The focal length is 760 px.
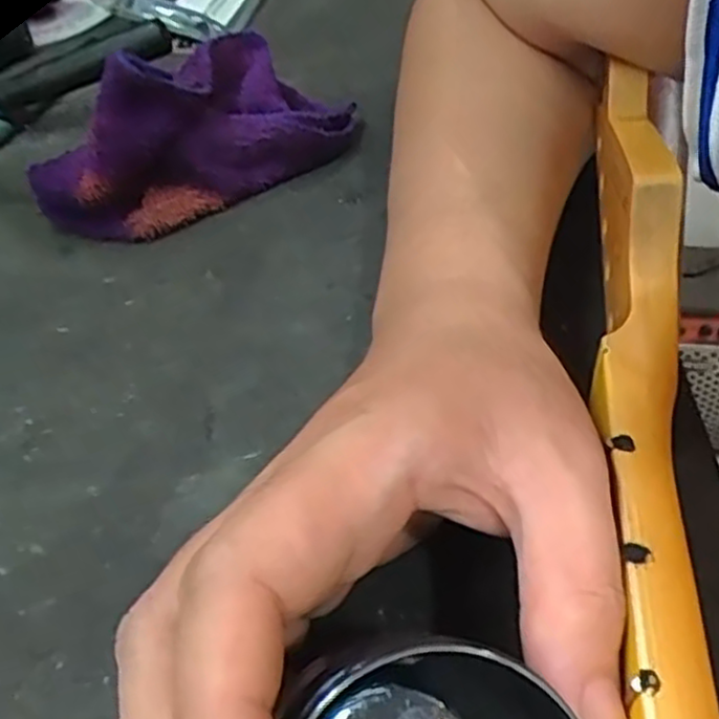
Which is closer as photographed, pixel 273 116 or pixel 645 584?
pixel 645 584

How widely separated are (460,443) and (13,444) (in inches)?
7.77

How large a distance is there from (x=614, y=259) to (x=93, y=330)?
231mm

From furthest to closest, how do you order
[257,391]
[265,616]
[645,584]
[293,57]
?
1. [293,57]
2. [257,391]
3. [645,584]
4. [265,616]

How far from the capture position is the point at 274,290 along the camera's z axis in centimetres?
35.2

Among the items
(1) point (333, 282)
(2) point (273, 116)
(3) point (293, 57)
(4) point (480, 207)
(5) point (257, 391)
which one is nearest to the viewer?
(4) point (480, 207)

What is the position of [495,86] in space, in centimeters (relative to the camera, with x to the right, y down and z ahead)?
(5.6, -11.3, 31.3)

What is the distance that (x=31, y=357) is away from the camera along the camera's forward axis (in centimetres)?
34.2

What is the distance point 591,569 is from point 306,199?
28.2 centimetres

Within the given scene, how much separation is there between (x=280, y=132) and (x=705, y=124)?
0.221m

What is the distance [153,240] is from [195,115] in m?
0.067

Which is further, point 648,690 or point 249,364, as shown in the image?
point 249,364

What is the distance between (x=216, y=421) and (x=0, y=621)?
10.0 centimetres

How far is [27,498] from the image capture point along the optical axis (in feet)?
0.906

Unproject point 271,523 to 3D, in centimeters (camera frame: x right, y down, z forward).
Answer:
(-1.8, 3.4, 15.5)

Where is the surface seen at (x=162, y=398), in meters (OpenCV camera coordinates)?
(-0.080, 0.016, 0.309)

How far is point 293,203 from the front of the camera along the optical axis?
40.6 centimetres

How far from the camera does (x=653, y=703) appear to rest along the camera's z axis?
157 mm

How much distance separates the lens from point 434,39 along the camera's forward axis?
36.4 cm

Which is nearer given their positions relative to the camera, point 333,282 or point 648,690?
point 648,690

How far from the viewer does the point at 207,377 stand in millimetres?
314

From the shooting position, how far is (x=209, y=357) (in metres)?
0.322

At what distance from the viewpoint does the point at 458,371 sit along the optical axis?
0.644 feet
